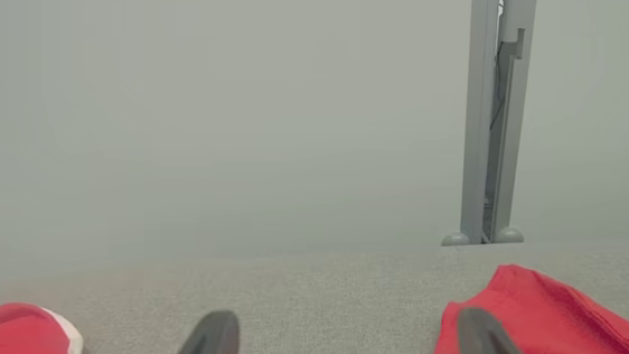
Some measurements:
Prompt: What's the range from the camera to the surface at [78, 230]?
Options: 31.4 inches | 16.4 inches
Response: 31.4 inches

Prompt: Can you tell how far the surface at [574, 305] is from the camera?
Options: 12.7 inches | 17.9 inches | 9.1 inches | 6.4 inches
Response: 12.7 inches

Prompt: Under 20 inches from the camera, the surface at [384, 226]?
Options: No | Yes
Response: No

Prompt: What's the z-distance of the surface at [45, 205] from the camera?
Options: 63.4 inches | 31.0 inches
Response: 31.0 inches

